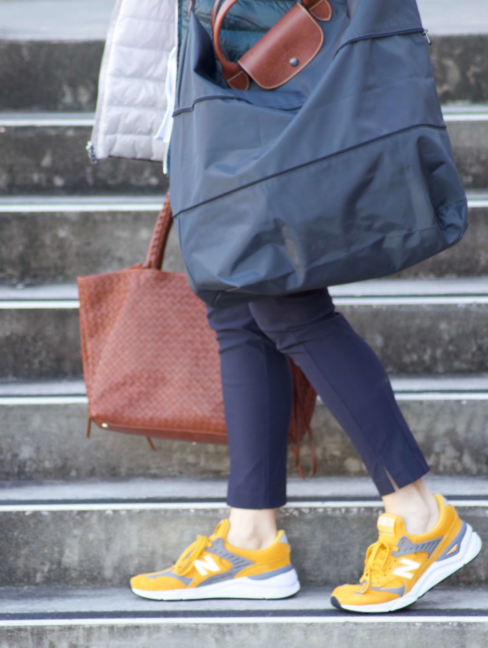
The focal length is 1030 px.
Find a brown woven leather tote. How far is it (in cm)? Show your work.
Location: (159, 355)
Opposite edges: (87, 277), (299, 470)
Span in the image = sqrt((299 - 87)**2 + (470 - 277)**2) = 287 px
Actual span ~ 48.7 cm
Distance from the camera = focal length * actual span / span in the image = 1030 * 48.7 / 287 = 174.8 cm
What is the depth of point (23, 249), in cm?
211.5
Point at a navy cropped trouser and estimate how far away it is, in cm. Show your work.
Location: (273, 394)
Opposite edges: (209, 308), (404, 485)
Span in the image = sqrt((404 - 209)**2 + (485 - 308)**2) = 263 px
Actual span ~ 39.0 cm
Distance from the camera = focal length * actual span / span in the image = 1030 * 39.0 / 263 = 152.7 cm
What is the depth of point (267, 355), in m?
1.606
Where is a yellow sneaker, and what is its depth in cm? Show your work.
Location: (222, 572)
Opposite edges: (130, 580), (292, 565)
Span in the image = sqrt((292 - 130)**2 + (580 - 565)**2) = 163 px
Actual span ~ 25.7 cm
Distance from the camera = focal length * actual span / span in the image = 1030 * 25.7 / 163 = 162.4 cm
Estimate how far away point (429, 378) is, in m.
1.966
